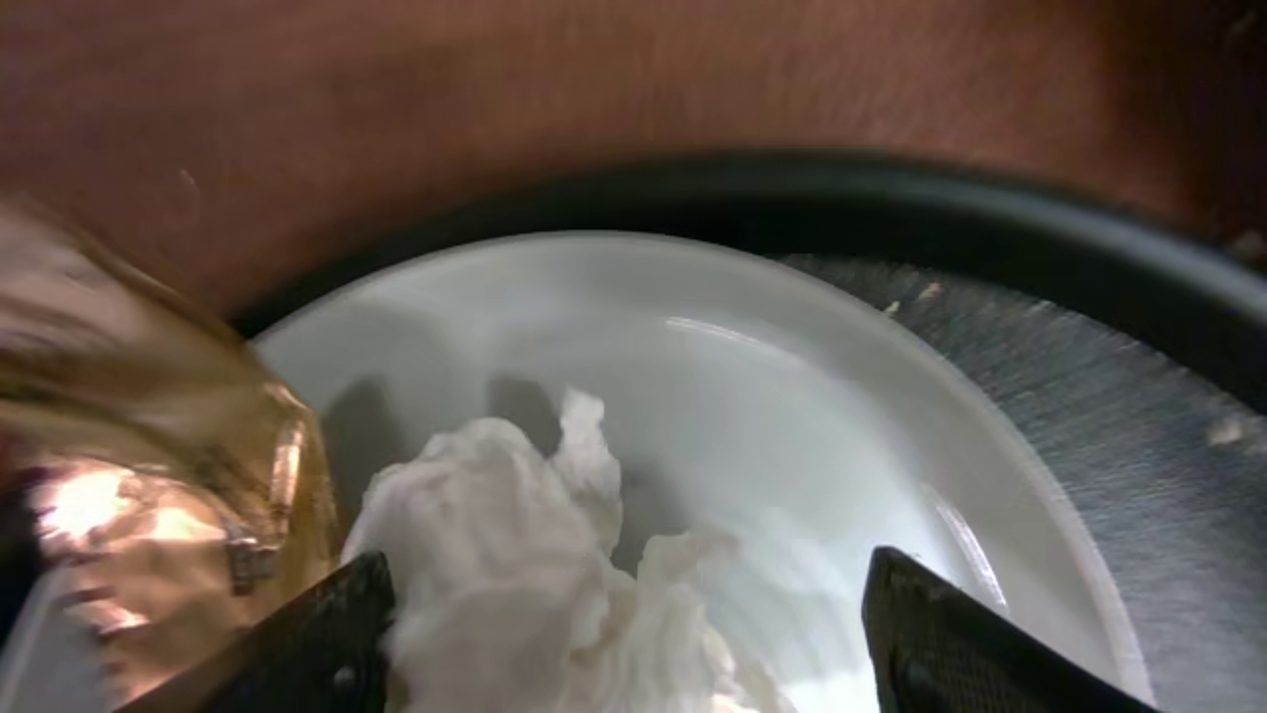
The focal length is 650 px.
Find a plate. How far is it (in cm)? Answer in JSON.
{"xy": [794, 397], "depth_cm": 13.6}
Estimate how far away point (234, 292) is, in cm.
14.4
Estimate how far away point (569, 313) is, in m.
0.134
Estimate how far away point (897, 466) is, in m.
0.138
